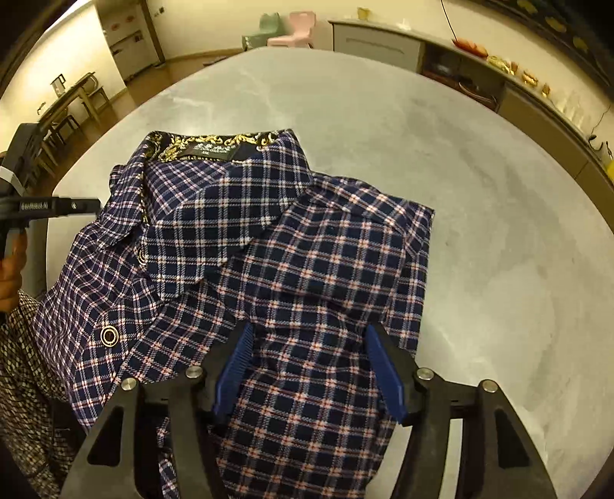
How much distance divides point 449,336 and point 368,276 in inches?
3.13

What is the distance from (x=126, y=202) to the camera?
16.3 cm

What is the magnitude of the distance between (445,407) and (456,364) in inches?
4.25

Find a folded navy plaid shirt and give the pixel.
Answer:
[291,268]

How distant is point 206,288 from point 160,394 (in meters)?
0.102

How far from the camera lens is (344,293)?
0.147m

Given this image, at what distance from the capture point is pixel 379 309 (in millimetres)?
147

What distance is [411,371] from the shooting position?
7.8cm

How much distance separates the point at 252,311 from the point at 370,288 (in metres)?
0.078

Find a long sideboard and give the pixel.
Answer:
[460,65]

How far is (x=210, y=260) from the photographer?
0.517 feet

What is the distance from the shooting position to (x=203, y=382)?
0.231 ft

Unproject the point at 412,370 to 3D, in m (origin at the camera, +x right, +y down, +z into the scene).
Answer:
(0.041, 0.042, 0.079)

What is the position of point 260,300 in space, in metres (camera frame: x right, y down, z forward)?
(-0.031, 0.025, 0.151)

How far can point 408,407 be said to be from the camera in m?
0.061

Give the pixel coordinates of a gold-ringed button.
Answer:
[109,336]

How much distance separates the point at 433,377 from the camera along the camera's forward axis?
0.228 ft
